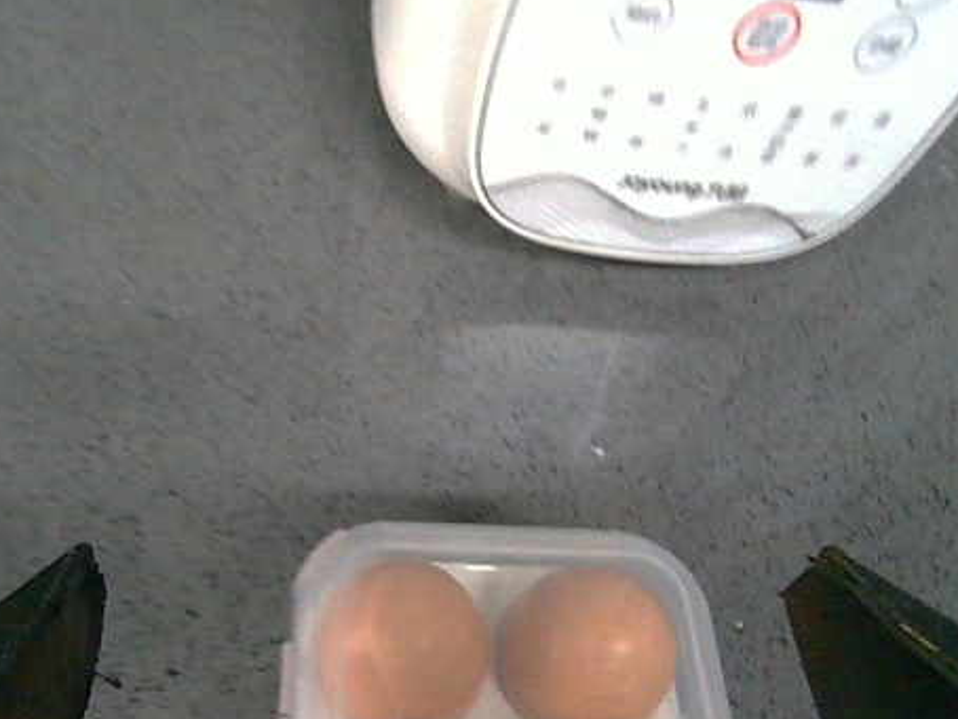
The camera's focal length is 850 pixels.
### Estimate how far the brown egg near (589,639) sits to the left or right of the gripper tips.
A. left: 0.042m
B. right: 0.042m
B. right: 0.042m

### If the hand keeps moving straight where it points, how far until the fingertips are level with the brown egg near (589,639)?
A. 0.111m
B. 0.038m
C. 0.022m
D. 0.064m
D. 0.064m

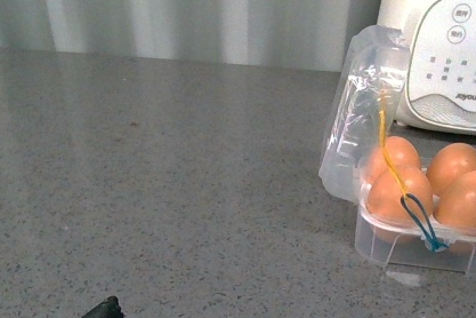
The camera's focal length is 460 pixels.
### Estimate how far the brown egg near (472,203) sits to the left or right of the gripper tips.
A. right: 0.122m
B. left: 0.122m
A. right: 0.122m

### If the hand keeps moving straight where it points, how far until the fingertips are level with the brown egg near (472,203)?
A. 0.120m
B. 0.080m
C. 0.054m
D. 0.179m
D. 0.179m

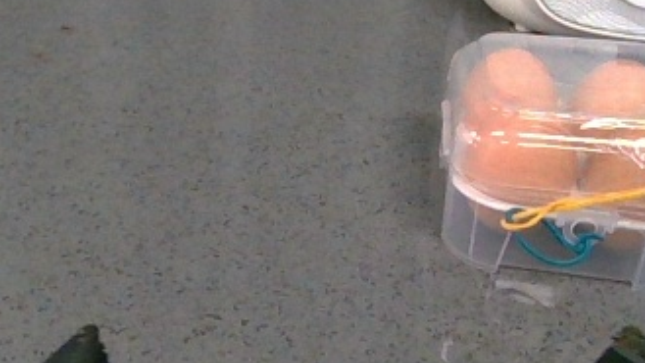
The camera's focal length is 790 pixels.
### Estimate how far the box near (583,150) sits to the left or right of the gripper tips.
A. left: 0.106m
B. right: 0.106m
B. right: 0.106m

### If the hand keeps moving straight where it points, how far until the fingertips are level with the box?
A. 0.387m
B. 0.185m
B. 0.185m

